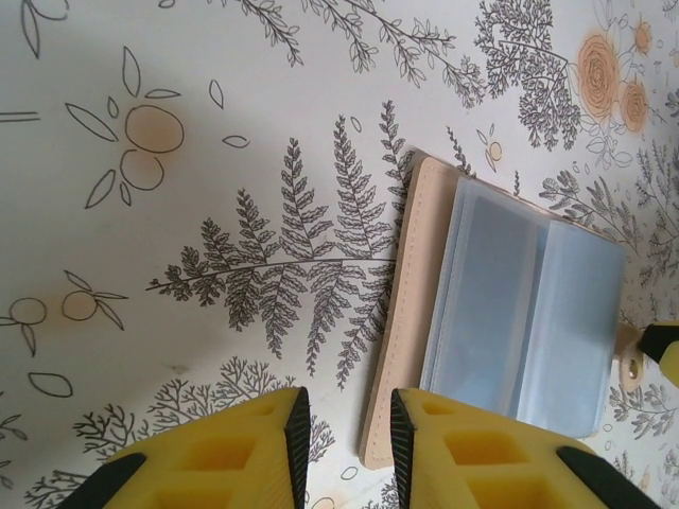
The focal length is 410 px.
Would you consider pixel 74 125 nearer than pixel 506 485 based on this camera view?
No

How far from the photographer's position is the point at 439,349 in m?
0.138

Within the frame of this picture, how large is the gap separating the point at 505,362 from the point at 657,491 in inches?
9.00

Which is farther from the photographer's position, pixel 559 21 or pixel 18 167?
pixel 559 21

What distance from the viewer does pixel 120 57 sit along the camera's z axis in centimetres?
9.1

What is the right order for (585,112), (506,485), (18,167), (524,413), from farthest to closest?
(585,112) → (524,413) → (18,167) → (506,485)

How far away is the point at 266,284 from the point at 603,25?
8.40 inches

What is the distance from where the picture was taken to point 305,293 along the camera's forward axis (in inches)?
4.77

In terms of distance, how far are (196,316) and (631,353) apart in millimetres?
255

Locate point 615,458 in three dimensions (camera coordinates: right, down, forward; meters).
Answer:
(0.163, 0.121, 0.244)

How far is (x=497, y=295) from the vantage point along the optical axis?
0.153 meters

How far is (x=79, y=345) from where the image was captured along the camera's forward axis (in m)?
0.091

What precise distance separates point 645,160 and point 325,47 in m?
0.219

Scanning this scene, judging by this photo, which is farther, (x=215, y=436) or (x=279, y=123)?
(x=279, y=123)

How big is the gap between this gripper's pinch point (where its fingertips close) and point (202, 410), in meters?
0.041

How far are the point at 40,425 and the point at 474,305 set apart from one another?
0.127 m

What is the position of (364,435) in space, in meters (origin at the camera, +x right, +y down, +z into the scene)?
(0.007, 0.059, 0.136)

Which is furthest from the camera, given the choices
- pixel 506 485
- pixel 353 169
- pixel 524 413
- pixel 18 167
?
pixel 524 413

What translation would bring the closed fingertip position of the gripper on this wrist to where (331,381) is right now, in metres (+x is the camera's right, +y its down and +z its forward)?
(-0.005, 0.005, 0.035)

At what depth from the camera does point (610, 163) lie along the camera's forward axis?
0.712 feet

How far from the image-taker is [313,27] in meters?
0.117

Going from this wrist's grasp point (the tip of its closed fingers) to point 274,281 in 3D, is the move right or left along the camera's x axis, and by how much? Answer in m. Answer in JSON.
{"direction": "left", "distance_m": 0.021}

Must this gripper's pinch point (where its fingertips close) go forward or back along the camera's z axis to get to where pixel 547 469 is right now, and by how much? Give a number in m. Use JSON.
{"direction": "back", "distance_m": 0.037}

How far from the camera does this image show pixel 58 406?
0.293 feet

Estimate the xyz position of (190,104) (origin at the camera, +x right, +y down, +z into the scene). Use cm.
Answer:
(-3.7, -3.7, 10.0)

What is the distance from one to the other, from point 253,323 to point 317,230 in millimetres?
33

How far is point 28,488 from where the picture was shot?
0.287 feet
